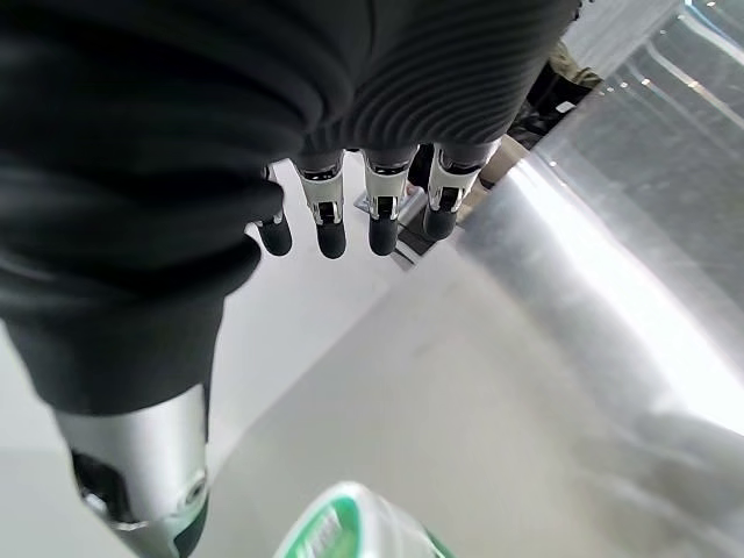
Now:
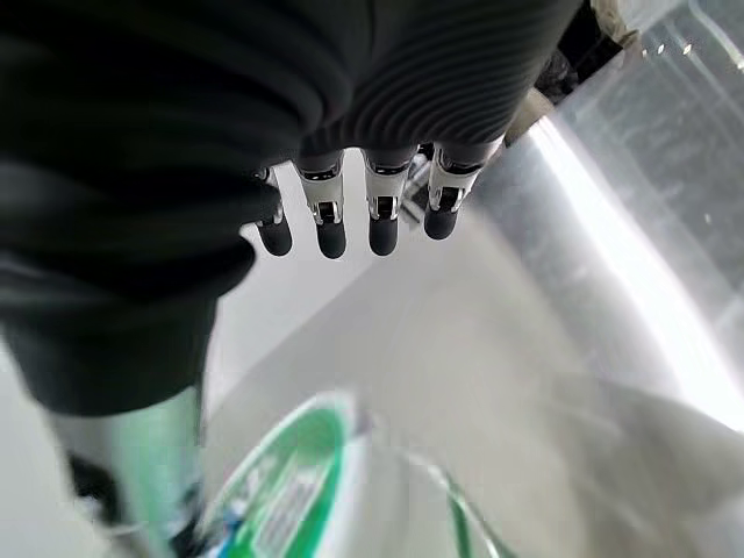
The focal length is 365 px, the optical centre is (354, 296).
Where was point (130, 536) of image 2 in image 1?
on the gripper
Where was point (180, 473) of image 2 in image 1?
on the gripper
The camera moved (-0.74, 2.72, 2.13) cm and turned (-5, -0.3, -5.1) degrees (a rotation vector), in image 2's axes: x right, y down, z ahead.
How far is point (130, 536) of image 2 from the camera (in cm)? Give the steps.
Match in image 1: it moves with the camera, so can't triangulate
Estimated depth ~ 7.1 cm
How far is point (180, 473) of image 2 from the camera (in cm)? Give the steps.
Match in image 1: it moves with the camera, so can't triangulate
Estimated depth ~ 6.9 cm
